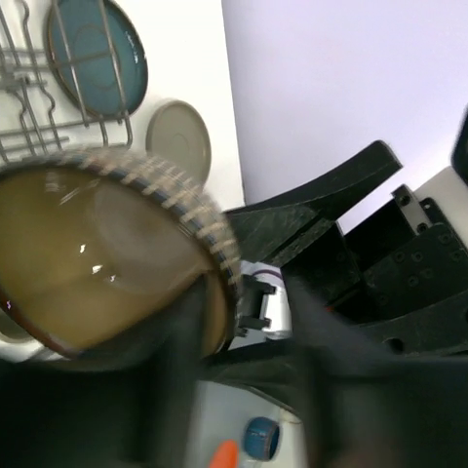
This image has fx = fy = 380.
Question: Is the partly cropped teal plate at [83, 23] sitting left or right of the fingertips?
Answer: Left.

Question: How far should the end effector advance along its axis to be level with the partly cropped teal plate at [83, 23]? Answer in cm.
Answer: 36.5 centimetres.

